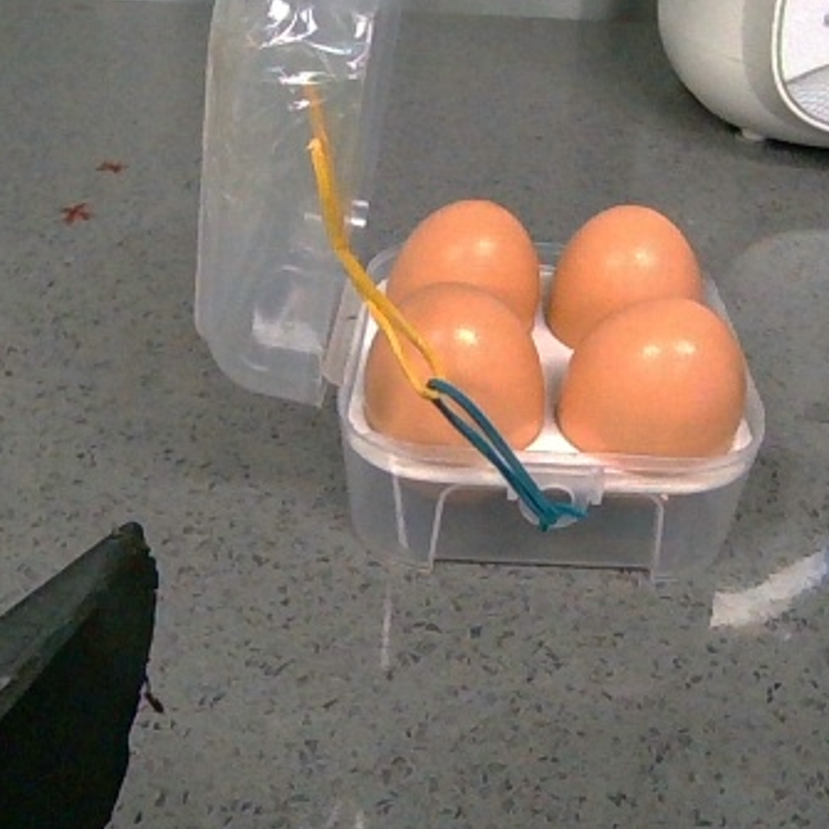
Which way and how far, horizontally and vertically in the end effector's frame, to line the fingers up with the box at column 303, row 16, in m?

0.036 m to the left and 0.036 m up.

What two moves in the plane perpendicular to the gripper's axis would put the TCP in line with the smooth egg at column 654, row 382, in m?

0.031 m to the right and 0.043 m down.

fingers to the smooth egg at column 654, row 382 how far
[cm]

11.7 cm.

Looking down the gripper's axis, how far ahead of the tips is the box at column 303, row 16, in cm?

9.3 cm.

